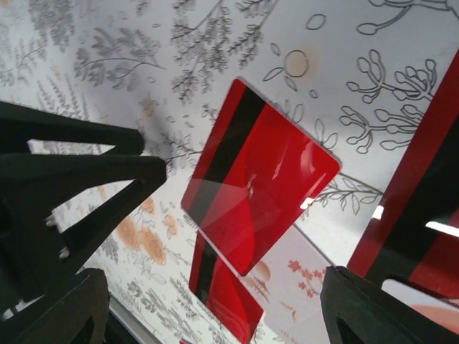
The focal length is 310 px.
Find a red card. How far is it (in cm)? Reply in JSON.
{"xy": [265, 171], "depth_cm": 12.8}
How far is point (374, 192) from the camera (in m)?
0.099
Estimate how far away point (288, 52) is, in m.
0.104
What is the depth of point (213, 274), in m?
0.183
